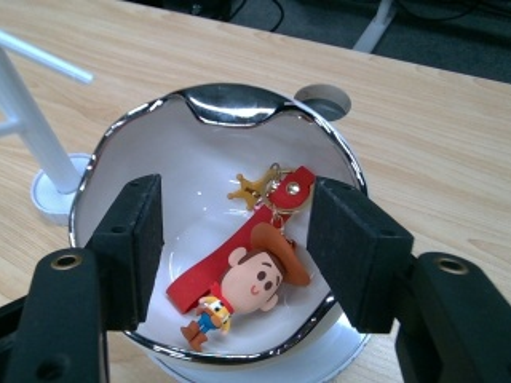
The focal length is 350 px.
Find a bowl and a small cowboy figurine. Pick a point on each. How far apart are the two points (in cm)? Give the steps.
Bowl: at (240, 115), depth ≈ 14.5 cm
Small cowboy figurine: at (267, 267), depth ≈ 17.5 cm
Difference across the image ≈ 7.2 cm
Depth difference = 17.5 − 14.5 = 3.0 cm
Total distance = √(difference across the image² + depth difference²) = √(7.2² + 3.0²) = 7.8 cm
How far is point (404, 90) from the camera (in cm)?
30.9
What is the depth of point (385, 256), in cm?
7.3
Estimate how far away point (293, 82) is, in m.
0.33
